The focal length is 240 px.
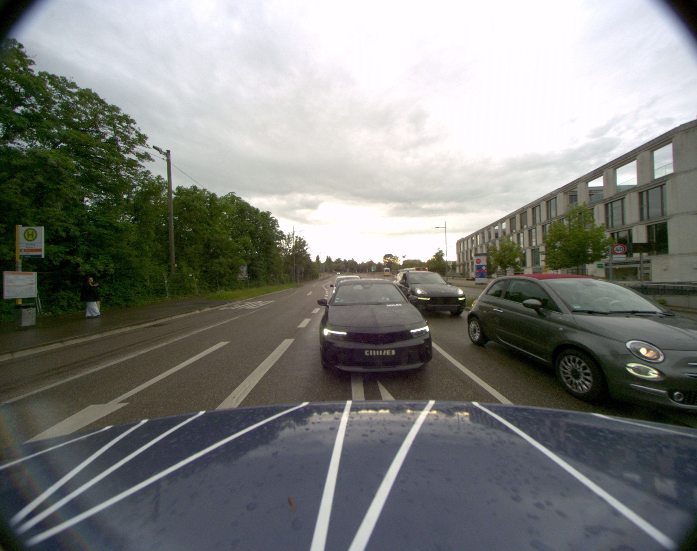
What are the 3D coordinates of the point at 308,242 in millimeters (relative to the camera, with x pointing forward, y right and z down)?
(66888, -11375, -9722)

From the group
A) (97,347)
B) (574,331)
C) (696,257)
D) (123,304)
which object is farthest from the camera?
(696,257)

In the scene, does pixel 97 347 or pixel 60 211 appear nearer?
pixel 97 347

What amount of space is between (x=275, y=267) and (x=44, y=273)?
96.7ft

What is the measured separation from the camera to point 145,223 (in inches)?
688

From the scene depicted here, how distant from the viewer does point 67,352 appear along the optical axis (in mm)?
6612

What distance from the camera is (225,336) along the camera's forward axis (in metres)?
7.45

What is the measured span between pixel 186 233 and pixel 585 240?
105 ft

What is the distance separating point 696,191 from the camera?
75.0 feet

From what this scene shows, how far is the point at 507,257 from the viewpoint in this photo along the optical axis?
25.6m

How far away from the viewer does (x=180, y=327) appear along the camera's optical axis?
30.7ft

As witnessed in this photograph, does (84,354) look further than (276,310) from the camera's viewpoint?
No

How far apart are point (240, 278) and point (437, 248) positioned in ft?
119

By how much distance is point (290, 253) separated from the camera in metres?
64.3

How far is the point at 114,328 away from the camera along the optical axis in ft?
28.2

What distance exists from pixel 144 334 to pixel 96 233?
721 centimetres

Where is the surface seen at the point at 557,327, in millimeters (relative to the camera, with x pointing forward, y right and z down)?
(3201, 2719, 635)

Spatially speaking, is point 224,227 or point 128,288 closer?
point 128,288

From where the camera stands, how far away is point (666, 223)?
81.6 ft

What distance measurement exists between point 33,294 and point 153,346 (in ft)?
17.7

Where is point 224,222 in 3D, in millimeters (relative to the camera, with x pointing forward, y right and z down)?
(30387, -15498, -6862)

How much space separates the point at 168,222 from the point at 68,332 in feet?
59.0

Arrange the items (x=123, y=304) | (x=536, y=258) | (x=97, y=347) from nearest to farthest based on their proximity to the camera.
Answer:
1. (x=97, y=347)
2. (x=123, y=304)
3. (x=536, y=258)
